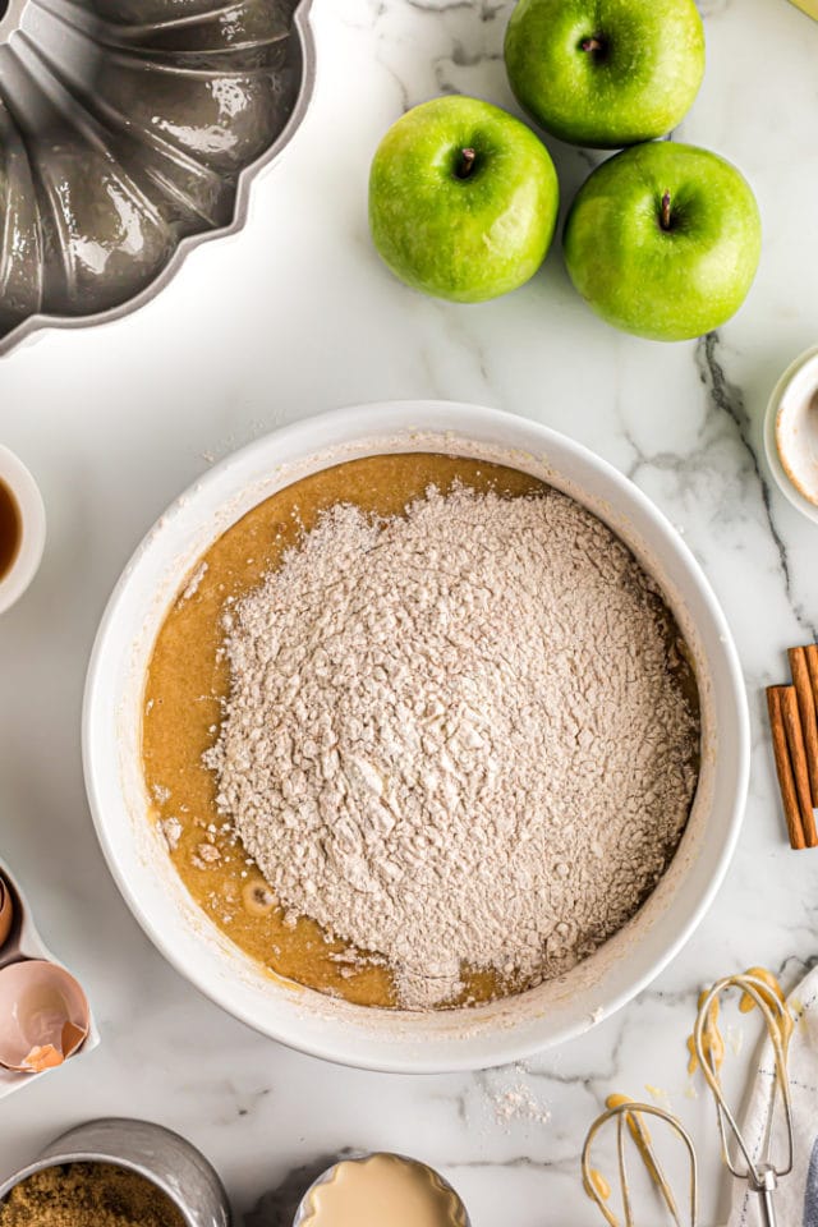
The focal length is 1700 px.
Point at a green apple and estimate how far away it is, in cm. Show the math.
Pixel: (462, 201)
Opposite edges: (439, 99), (487, 298)
Size in pixels = sqrt((487 - 439)^2 + (298 - 99)^2) = 205 px
Actual size ≈ 7.8 cm
Depth = focal length * actual size / size in pixels = 1700 * 7.8 / 205 = 64.7 cm
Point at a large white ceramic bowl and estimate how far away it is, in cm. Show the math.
Pixel: (308, 1005)
Opposite edges: (221, 463), (589, 1025)
Size in pixels = sqrt((589 - 221)^2 + (1025 - 463)^2) = 672 px
Actual size ≈ 26.5 cm
Depth = focal length * actual size / size in pixels = 1700 * 26.5 / 672 = 67.0 cm
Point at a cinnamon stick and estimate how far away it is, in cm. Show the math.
Pixel: (785, 768)
Opposite edges: (771, 686), (798, 848)
Size in pixels = sqrt((798 - 771)^2 + (848 - 686)^2) = 164 px
Actual size ≈ 6.7 cm
Depth = focal length * actual size / size in pixels = 1700 * 6.7 / 164 = 69.5 cm
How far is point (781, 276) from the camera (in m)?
0.698
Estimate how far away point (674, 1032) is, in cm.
71.3
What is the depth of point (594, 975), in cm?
67.6
